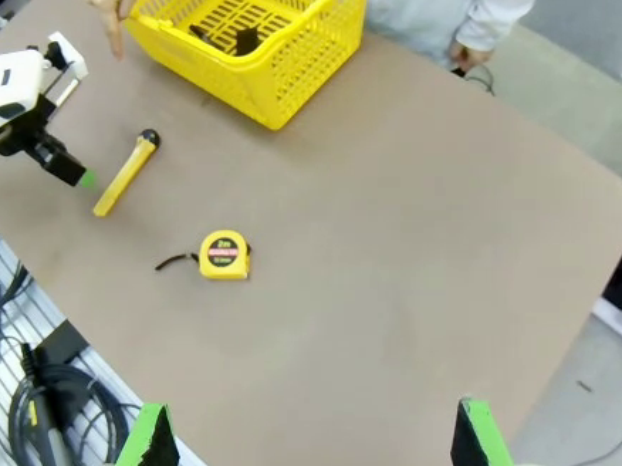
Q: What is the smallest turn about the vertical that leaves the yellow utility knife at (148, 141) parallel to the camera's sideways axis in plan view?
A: 60°
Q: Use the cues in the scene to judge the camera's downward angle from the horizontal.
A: 66°
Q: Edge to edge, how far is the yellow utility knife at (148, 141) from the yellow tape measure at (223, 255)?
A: 118 mm
